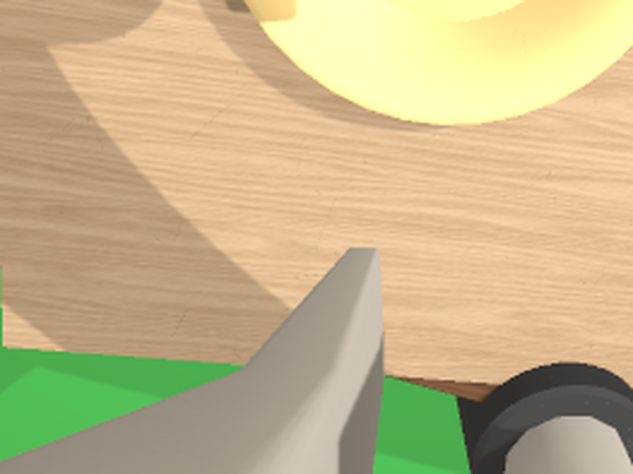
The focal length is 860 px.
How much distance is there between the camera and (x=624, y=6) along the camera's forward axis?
30.2 centimetres

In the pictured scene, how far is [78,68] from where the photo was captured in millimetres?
336

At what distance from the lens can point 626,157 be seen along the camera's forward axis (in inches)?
13.69

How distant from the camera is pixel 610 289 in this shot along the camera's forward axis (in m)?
0.379

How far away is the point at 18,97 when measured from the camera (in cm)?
34.2

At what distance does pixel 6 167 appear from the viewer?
1.170 ft

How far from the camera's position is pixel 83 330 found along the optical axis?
0.393 m
